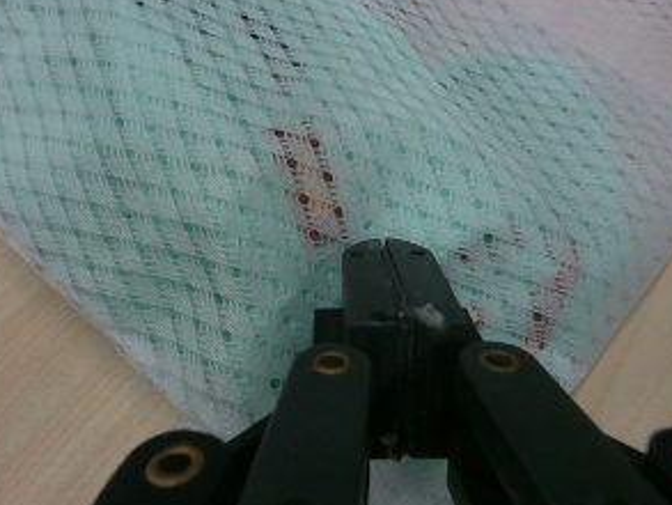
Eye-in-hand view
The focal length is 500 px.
Depth-wise, of the mint-green garment seen at (498,143) and the point at (212,235), the nearer is the point at (212,235).
The distance between the camera and the point at (141,297) comes out to 0.101 meters.
Ranking the point at (241,226) and the point at (469,494) by depth, the farther comes out as the point at (241,226).
The distance from the camera to the point at (631,428) is 0.117 meters.
A straight line from the point at (212,235) to the mint-green garment seen at (498,143) would be 0.091 meters long.
Measured from the camera, the point at (657,88) sits behind the point at (512,474) by 0.108 meters.
Taking depth into account, the point at (141,297) and the point at (469,494) are 0.071 meters apart.
